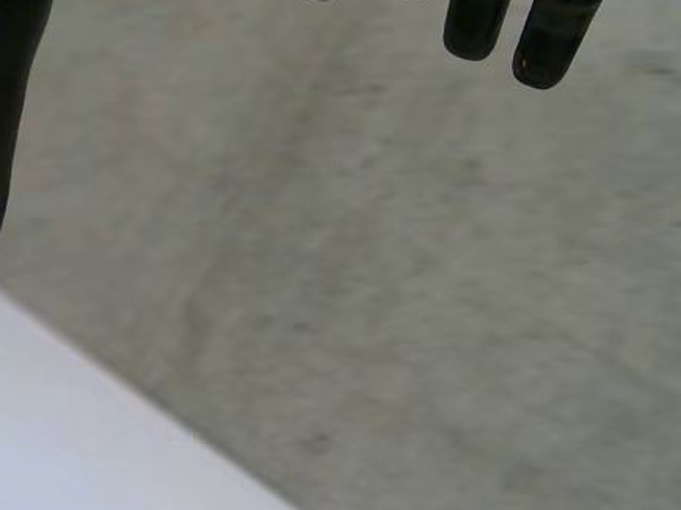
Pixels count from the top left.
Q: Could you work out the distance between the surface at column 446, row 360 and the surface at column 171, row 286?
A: about 12.3 inches
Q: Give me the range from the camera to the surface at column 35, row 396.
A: about 24.2 inches
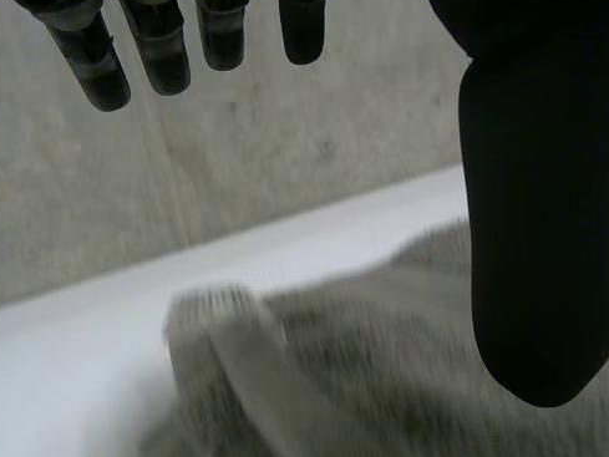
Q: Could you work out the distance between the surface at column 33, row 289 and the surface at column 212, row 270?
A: about 7.6 inches
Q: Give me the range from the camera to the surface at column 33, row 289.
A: about 20.9 inches
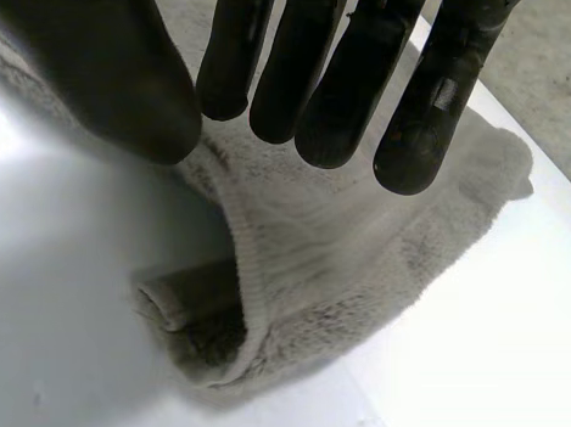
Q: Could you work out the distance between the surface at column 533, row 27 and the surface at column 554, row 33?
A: about 1.0 inches
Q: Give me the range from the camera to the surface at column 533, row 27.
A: about 23.5 inches
